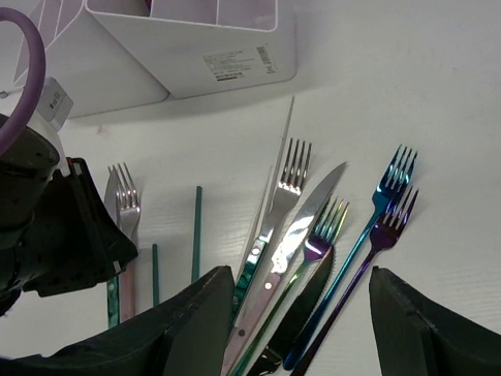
### A stop to keep the pink handle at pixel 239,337 from being dragged toward the gripper should go on which side of the pink handle, left or right, in the camera's view?
right

### Which way, left or right, would the purplish fork at pixel 386,231 travel in the picture if someone kicked it straight away from the pink handle?
right

### If the items were numbered upward starting from the bottom of the picture, which of the purplish fork at pixel 386,231 or the pink handle gets the larger number?
the purplish fork

### If I flick the blue fork at pixel 396,180 sideways toward whichever left-or-right border of the image is closest, does it go right or left?
right

